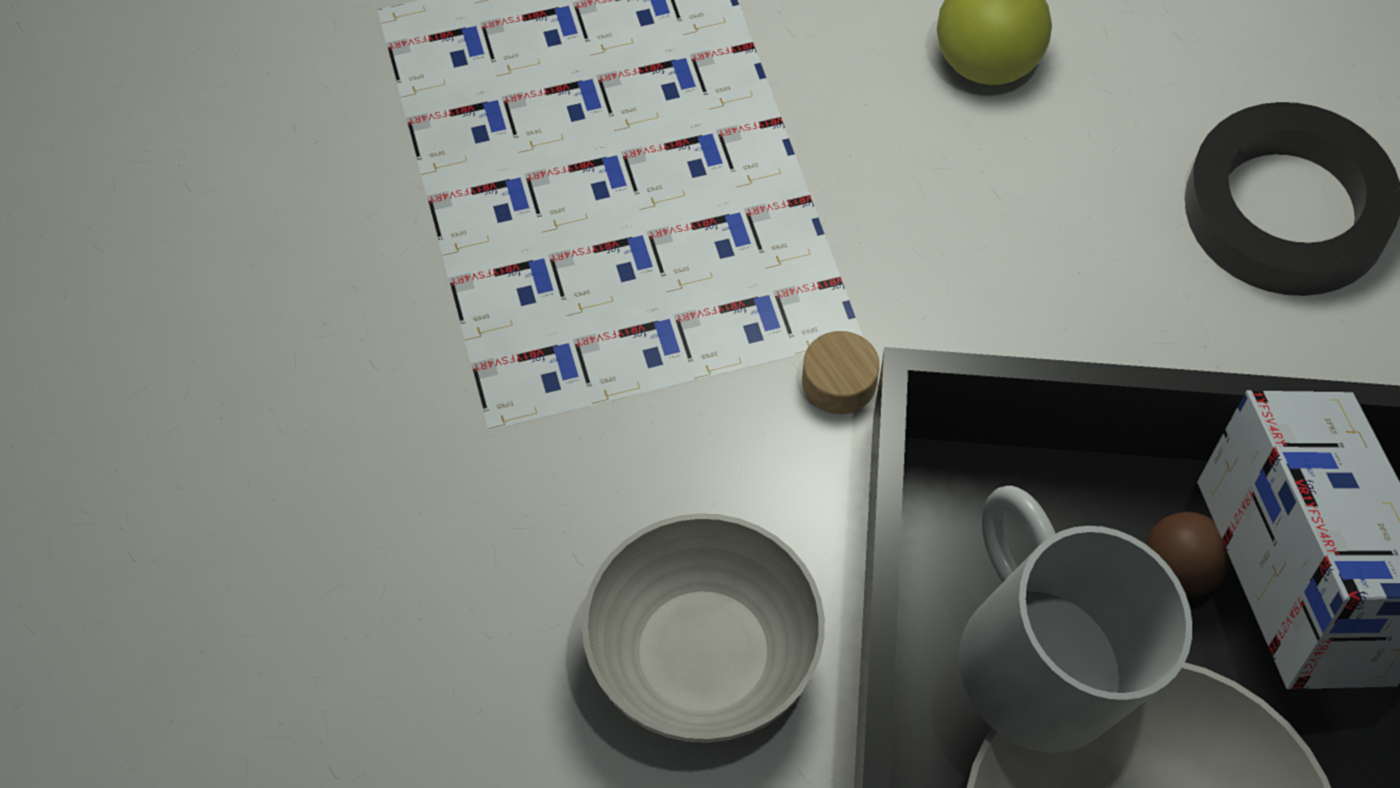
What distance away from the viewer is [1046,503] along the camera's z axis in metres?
1.08

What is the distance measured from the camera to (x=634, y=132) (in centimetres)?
120.1

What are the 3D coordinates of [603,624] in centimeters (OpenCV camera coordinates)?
(-4.8, 11.4, 103.0)

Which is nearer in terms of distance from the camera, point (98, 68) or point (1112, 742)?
point (1112, 742)

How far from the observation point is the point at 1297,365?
1127 mm

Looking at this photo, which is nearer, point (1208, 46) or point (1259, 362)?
point (1259, 362)

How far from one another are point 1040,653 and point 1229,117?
0.42m

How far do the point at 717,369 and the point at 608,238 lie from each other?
0.10 metres

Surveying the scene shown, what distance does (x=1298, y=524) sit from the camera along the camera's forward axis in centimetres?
96.1

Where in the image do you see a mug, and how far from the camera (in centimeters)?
(1079, 623), 99.3 centimeters

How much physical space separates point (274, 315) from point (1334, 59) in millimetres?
634

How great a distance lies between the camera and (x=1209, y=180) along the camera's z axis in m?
1.16

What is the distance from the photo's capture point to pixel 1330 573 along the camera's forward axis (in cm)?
93.4

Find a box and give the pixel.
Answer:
(1312, 535)

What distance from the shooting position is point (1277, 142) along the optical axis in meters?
1.18

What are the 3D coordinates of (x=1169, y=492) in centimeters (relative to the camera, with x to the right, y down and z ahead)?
(24.5, 5.1, 108.6)

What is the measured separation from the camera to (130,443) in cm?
110.2

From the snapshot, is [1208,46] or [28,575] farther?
[1208,46]

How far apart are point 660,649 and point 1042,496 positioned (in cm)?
21.7
